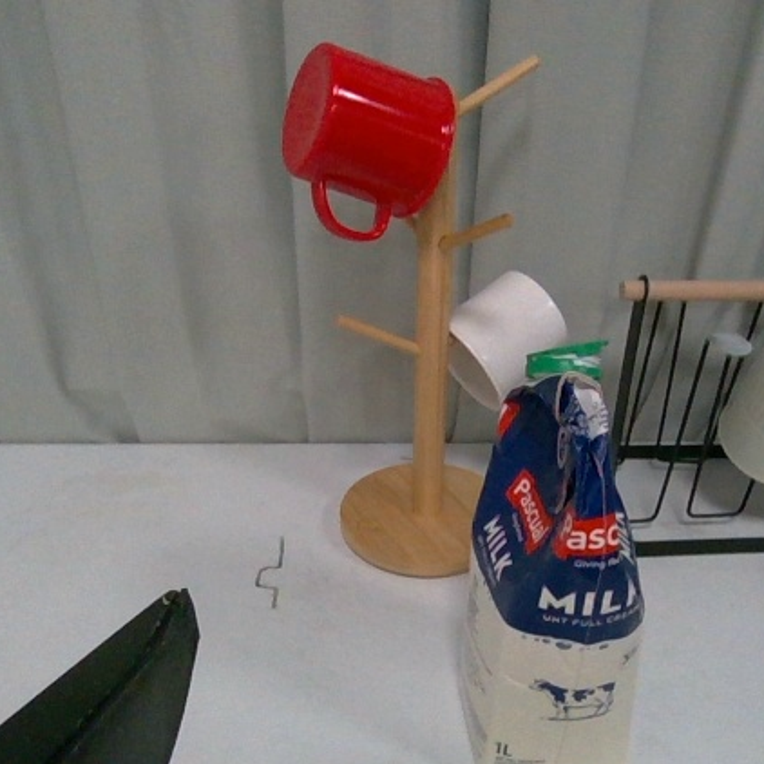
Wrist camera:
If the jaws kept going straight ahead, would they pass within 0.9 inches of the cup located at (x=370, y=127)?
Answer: no
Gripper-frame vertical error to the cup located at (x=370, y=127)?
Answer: up by 1.1 inches
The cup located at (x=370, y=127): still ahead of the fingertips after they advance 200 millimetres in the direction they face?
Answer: yes
